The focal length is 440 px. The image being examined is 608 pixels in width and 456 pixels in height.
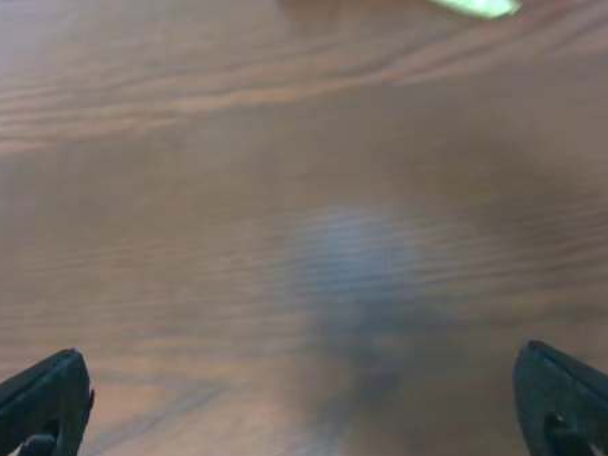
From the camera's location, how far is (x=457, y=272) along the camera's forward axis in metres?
0.214

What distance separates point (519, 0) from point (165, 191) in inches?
10.76

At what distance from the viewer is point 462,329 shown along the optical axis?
201mm

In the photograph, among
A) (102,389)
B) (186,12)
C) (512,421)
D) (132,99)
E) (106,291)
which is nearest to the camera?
(512,421)

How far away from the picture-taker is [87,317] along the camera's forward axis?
0.235 m

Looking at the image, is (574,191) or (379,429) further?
(574,191)

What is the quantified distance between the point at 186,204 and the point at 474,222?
6.39 inches

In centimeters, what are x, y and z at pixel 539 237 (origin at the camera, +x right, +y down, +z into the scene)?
(11.4, 0.5, 21.6)

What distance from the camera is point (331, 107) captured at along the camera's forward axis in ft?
0.927

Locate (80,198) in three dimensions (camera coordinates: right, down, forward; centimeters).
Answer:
(-14.5, -1.9, 28.0)

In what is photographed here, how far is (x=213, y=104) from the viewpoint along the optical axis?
303mm

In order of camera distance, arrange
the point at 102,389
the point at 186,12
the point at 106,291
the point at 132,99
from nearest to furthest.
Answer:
the point at 102,389, the point at 106,291, the point at 132,99, the point at 186,12

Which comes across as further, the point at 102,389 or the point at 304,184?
the point at 304,184

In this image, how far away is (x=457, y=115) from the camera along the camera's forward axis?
0.262 m

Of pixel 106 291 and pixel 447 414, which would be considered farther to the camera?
pixel 106 291

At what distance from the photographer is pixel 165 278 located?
9.44 inches

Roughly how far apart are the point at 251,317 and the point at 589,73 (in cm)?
24.2

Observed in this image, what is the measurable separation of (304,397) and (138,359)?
0.283 feet

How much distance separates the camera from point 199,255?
0.243 meters

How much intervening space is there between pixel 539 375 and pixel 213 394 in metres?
0.155

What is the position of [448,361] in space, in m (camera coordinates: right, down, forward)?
(0.063, 0.059, 0.195)

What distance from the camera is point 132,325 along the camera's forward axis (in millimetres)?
229

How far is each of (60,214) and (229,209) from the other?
11.4 cm
